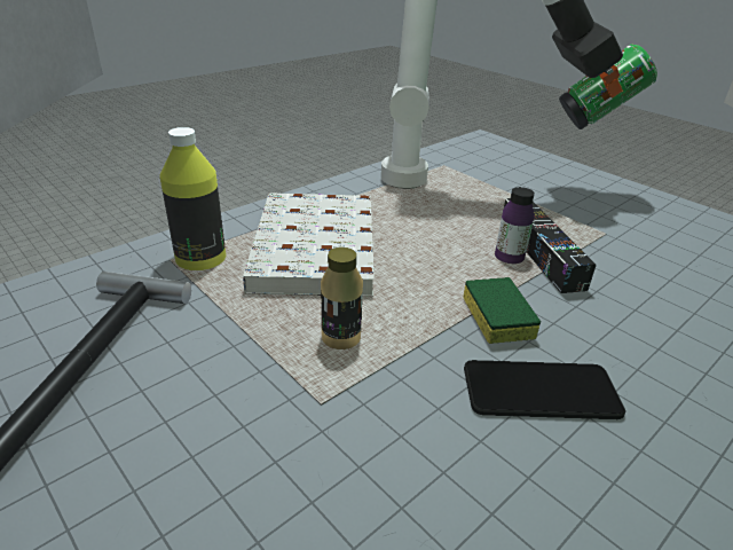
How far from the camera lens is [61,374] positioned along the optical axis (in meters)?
0.533

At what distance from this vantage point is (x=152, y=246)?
2.564 ft

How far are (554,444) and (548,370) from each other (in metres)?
0.092

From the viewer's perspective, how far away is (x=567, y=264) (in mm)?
697

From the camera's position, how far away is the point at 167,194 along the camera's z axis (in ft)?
2.220

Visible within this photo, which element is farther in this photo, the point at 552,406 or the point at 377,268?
the point at 377,268

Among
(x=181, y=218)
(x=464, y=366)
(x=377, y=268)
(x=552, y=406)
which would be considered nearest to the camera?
(x=552, y=406)

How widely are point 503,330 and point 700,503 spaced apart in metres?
0.239

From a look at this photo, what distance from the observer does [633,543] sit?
17.14 inches

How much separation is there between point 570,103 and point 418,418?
1.958 feet

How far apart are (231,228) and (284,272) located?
0.190 metres

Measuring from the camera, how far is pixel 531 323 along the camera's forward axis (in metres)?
0.620

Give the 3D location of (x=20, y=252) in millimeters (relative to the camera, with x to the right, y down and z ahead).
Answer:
(-1571, -101, 2491)

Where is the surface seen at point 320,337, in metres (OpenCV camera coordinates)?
(-0.053, 0.071, 0.627)

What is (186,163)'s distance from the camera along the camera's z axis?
66.3 centimetres

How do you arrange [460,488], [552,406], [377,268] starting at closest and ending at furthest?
[460,488], [552,406], [377,268]

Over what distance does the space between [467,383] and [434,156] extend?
0.645m

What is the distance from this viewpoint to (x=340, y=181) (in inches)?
39.00

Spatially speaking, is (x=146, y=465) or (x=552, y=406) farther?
(x=552, y=406)

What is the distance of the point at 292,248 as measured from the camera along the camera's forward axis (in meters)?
0.737

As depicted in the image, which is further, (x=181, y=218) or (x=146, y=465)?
(x=181, y=218)

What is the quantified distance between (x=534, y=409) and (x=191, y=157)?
18.99 inches

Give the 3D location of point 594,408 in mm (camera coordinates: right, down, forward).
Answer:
(226, 132, 543)
